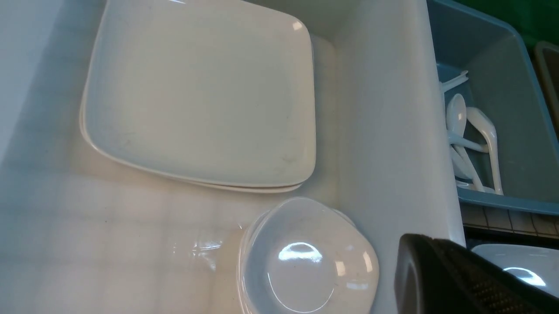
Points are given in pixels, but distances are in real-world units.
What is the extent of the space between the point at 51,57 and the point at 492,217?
0.575 m

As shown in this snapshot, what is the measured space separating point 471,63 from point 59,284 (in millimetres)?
634

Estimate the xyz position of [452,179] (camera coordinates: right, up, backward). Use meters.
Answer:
(0.147, -0.015, -0.340)

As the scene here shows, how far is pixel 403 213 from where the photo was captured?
36.2cm

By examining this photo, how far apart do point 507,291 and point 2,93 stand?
42.5 cm

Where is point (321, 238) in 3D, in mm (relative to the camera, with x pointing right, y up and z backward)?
(40, -75, -383)

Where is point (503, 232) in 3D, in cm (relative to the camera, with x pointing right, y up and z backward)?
(30.4, -9.6, -54.2)

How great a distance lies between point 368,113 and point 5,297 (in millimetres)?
380

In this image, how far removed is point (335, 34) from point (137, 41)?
0.267 metres

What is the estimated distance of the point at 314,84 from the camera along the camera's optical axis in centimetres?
51.9

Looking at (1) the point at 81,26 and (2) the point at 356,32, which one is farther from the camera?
(2) the point at 356,32

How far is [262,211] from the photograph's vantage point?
0.418 metres

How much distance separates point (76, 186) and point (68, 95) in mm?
99

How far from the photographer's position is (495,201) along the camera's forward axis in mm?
436

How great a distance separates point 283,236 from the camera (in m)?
0.370

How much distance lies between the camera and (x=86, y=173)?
0.368 m

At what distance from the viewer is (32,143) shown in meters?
0.362

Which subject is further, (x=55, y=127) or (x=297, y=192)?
(x=297, y=192)

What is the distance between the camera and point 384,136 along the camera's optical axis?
41.1cm

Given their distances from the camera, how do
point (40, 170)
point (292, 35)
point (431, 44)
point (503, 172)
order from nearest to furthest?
point (40, 170)
point (431, 44)
point (292, 35)
point (503, 172)

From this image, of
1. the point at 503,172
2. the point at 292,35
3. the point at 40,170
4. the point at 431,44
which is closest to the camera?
the point at 40,170

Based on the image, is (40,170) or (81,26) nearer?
(40,170)

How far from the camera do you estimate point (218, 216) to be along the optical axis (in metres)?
0.398
